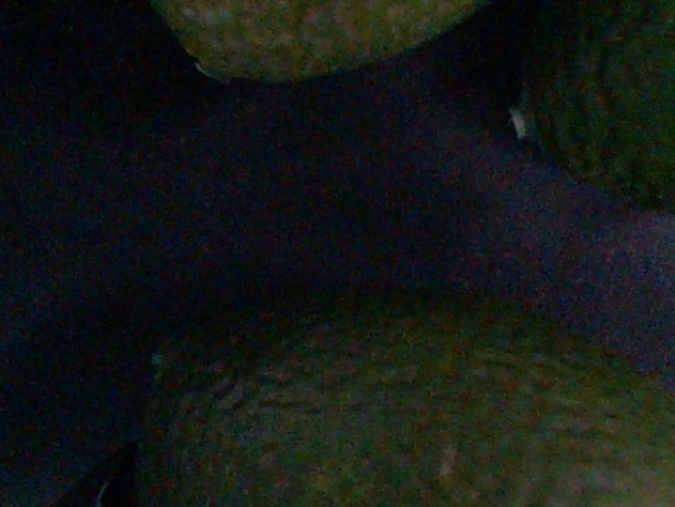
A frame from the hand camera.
Please report the distance between the lens and the point at (347, 218). Approximately 0.114 m.
Find the distance between point (33, 299) and the camera. Approximately 0.121 m.
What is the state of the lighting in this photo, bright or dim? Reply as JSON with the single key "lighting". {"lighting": "dim"}
Estimate how far from the lens point (493, 388) is. Approximately 0.067 m.
Work out how far point (538, 132) is from point (190, 165). Approximately 0.057 m.
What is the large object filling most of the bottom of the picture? a green, bumpy-skinned fruit, likely an avocado
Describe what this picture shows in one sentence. Three rounded, greenish, rough-skinned fruits that look like avocados lie spaced apart on a dark purplish-grey surface, each partly cut off by the edge of the frame.
